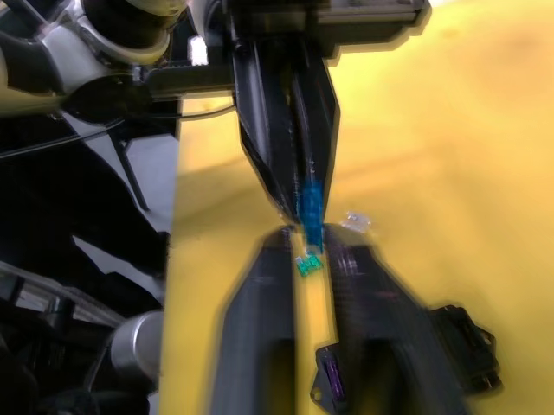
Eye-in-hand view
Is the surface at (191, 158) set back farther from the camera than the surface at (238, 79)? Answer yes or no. Yes.
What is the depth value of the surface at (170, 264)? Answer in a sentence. I'd say 11.6 in.
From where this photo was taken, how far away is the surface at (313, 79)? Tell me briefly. About 4.5 in.
